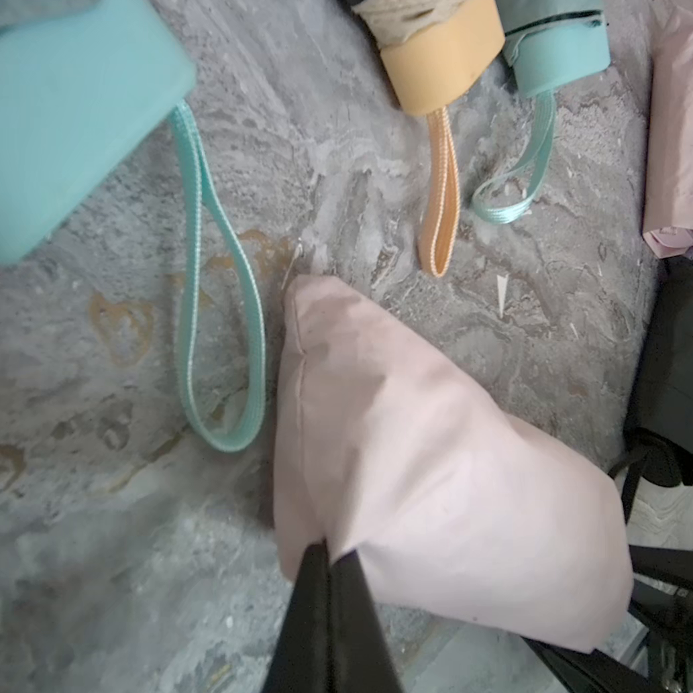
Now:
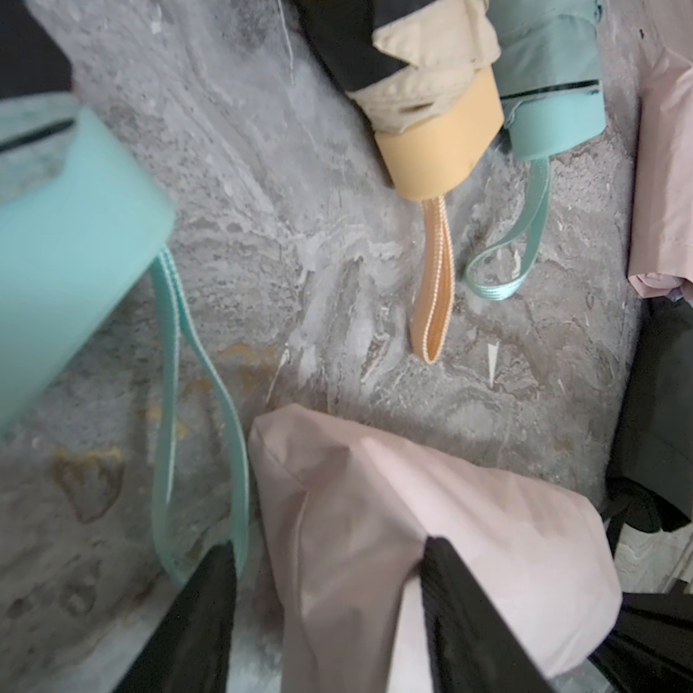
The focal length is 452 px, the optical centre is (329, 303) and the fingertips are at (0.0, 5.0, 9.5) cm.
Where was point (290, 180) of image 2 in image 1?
[301, 88]
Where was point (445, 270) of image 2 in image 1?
[450, 183]
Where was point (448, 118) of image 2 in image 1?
[448, 25]
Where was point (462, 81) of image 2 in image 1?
out of view
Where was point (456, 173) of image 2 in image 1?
[458, 83]
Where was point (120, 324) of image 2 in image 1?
[149, 193]
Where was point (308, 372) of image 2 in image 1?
[320, 269]
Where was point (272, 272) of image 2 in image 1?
[285, 169]
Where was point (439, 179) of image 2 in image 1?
[441, 89]
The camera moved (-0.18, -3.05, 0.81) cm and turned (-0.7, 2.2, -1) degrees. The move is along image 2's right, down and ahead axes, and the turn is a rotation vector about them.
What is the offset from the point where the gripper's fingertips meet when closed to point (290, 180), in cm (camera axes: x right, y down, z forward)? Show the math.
Same point in image 1: (301, 88)
Lens distortion: small
Without the rotation = (301, 88) rotated by (0.7, -2.2, 1) degrees = (287, 80)
Parallax in y = 80 − 180 = -100 px
Pixels from centre = 80 − 303 = -223 px
Depth = (focal length × move down − pixels from centre × move ahead) / parallax = (452 × (-3.05) − (-223) × 0.81) / (-100) = (-1378.6 − (-180.63)) / (-100) = -1197.97 / (-100) = 12.0 cm
Right of the camera ≈ -1.0 cm
Down from the camera ≈ -3.1 cm
Offset = (right, down, depth) − fingertips = (-1.0, -3.1, 12.0) − (0.0, 5.0, 9.5) = (-1.0, -8.1, 2.5) cm
Between the fingers? no
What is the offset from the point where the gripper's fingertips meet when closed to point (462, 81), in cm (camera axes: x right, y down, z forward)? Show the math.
Same point in image 1: out of view, so can't triangulate
Estimated depth ≈ 12.7 cm
Right of the camera ≈ 3.8 cm
Down from the camera ≈ -5.9 cm
Offset = (right, down, depth) − fingertips = (3.8, -5.9, 12.7) − (0.0, 5.0, 9.5) = (3.8, -10.9, 3.2) cm
Between the fingers? no
